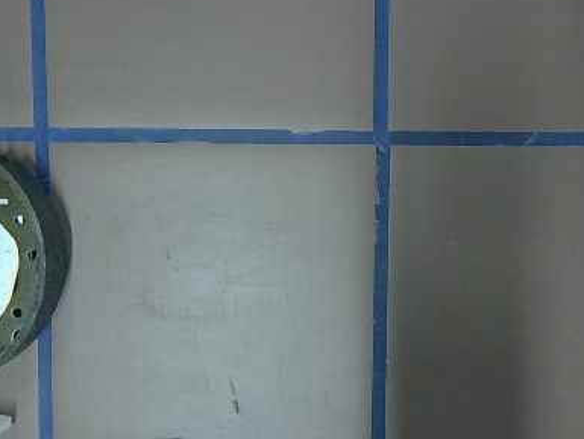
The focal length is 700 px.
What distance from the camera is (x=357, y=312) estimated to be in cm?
50.1

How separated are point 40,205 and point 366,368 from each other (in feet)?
0.830

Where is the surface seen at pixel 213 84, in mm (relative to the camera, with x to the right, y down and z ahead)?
(-55, -94, 492)

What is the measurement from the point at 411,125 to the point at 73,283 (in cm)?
26.5

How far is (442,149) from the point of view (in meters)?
0.484

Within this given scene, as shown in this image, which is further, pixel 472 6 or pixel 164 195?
pixel 164 195

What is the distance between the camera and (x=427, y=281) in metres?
0.494

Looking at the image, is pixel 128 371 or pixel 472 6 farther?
pixel 128 371

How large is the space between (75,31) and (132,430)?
287mm

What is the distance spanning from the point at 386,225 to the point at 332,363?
0.106 m

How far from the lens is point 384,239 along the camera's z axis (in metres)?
0.494

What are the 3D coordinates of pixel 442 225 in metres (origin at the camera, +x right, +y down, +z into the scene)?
(0.106, 0.004, 0.489)

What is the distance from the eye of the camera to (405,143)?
48.6 cm

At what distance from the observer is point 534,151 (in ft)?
1.571

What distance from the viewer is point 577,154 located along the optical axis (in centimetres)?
47.6

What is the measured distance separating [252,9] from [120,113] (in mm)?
117

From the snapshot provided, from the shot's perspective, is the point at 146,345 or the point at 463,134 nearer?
the point at 463,134

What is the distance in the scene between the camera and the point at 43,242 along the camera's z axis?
0.489 meters

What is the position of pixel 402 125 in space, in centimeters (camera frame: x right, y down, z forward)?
(7.7, -6.6, 48.4)

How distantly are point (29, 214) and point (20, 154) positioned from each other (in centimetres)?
5.1

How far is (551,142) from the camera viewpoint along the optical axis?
0.477 metres
